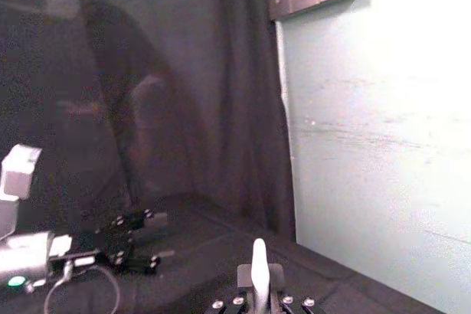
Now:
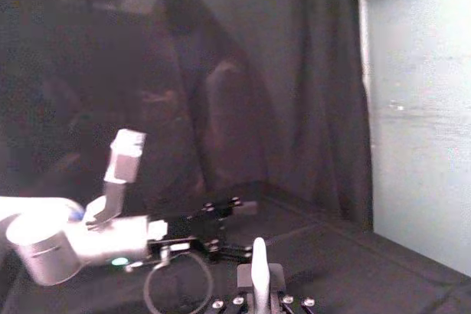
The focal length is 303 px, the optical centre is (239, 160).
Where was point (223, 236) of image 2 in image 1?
[130, 248]
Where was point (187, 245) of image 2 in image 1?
[92, 259]
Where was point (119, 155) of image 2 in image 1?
[9, 172]
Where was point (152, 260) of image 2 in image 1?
[56, 277]
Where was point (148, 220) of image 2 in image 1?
[52, 236]
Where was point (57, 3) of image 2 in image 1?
out of view
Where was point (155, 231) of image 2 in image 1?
[58, 247]
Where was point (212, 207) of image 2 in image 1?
[122, 220]
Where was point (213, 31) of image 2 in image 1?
[137, 44]
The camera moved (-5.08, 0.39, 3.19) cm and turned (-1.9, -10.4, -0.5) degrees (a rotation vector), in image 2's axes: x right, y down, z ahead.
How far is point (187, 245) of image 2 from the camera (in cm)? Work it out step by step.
Same point in image 1: (92, 259)
Lens distortion: small
Corrected for the turn = (92, 259) rotated by (1.9, 10.4, 0.5) degrees = (155, 241)
Parallax in x = 155 - 187 = -32 px
Pixels from centre = 155 - 239 = -84 px
Depth = (focal length * move right - pixels from centre * move ahead) / parallax = (303 * (-5.08) - (-84) * 3.19) / (-32) = (-1539.24 - (-267.96)) / (-32) = -1271.28 / (-32) = 39.7 cm
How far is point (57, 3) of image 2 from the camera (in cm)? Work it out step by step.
Same point in image 1: out of view, so can't triangulate
Depth by eye ~ 66.6 cm
